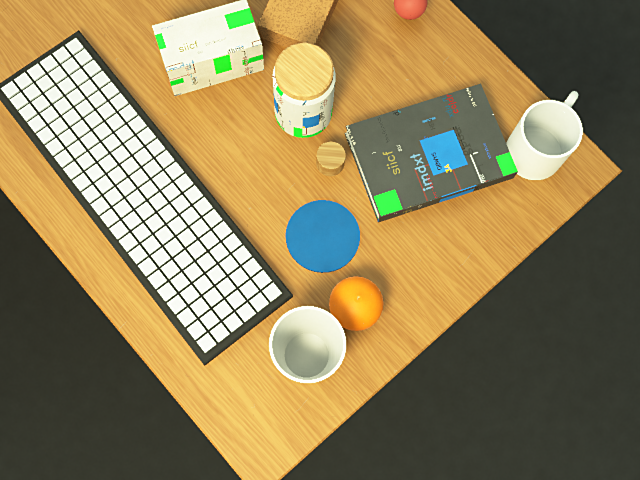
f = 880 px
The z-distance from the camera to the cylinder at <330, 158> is 1054 millimetres.
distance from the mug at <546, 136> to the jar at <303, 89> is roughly 326 millimetres
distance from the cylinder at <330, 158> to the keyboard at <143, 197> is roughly 228 millimetres
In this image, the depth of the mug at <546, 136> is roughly 1094 millimetres.
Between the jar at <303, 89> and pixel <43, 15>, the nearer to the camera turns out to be the jar at <303, 89>.
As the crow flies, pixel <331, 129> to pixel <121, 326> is 349 millimetres.
